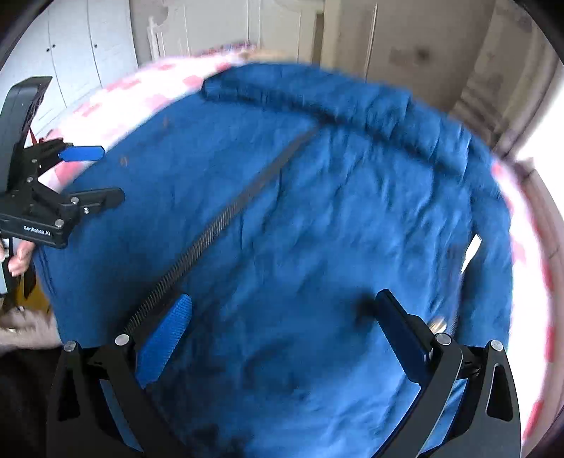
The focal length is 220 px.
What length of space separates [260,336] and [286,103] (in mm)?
259

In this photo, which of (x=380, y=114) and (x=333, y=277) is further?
(x=380, y=114)

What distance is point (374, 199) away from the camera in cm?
16.5

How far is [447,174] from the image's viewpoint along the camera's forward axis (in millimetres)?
183

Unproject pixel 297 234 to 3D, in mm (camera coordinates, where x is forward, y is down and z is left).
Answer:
(143, 3, -10)

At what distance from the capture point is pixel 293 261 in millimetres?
134

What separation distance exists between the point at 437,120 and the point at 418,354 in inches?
11.51

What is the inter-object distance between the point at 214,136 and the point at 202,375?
0.223 metres

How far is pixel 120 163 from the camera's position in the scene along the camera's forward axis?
204 millimetres

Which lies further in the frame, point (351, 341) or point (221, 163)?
point (221, 163)

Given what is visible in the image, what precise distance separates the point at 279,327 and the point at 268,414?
52 mm

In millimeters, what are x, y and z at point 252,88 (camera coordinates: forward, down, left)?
(263, -198, 42)

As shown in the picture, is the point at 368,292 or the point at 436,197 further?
the point at 436,197

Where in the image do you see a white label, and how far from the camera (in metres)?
(471, 249), 0.142 metres

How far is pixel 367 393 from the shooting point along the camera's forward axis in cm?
9.3

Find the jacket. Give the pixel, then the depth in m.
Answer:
(300,210), 0.155 m

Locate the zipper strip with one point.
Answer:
(225, 218)

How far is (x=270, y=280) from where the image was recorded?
12.9 centimetres

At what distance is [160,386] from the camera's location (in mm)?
90

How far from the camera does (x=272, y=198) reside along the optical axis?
16.3cm
